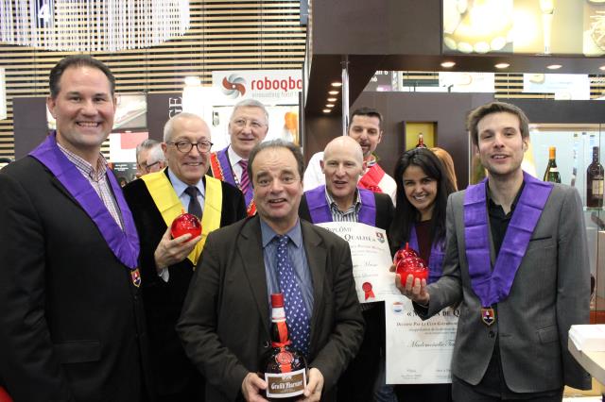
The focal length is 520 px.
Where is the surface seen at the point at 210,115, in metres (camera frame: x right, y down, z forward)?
(-1.57, -1.46, 8.78)

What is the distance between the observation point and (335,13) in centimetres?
399

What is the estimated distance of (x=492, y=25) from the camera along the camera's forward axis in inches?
164

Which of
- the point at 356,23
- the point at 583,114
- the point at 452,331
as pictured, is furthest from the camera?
the point at 583,114

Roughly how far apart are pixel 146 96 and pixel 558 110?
252 inches

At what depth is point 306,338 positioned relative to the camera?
5.93 ft

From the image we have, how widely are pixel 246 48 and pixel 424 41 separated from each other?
409 inches

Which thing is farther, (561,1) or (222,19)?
(222,19)

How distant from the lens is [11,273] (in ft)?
5.07

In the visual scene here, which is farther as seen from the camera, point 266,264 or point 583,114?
point 583,114

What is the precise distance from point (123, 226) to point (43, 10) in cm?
604

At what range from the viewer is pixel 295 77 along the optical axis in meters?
9.14

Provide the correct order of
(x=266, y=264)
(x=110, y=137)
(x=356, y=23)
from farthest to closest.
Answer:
(x=110, y=137) → (x=356, y=23) → (x=266, y=264)

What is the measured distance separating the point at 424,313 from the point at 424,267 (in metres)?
0.21

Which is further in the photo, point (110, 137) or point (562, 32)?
point (110, 137)

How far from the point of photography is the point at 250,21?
13.7 m

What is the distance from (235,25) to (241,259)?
42.5 feet

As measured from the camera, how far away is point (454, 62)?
4.35 metres

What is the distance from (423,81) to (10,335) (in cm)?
691

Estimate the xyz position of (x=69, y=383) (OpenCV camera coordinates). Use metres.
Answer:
(-0.76, 0.59, 1.67)

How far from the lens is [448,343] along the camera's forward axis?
7.37 feet

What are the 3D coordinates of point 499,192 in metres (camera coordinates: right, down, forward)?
(0.79, -0.03, 2.07)

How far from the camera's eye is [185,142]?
233 cm
